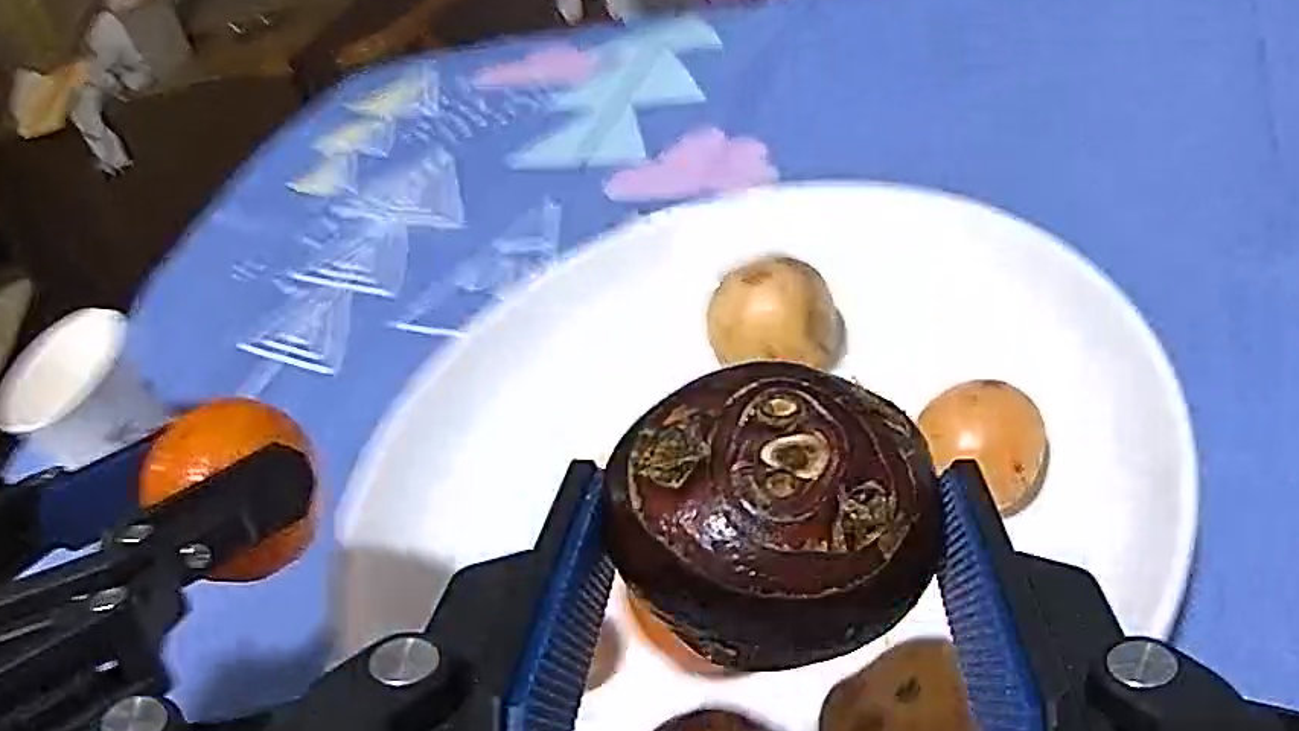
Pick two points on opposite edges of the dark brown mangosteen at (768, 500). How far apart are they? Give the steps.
Actual size ≈ 4.3 cm
Edge pixels: (743, 364), (800, 666)
Size in pixels = √((800 - 743)² + (666 - 364)²) = 307 px
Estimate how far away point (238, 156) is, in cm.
112.1
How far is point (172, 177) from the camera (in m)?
1.199
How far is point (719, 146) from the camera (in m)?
0.452
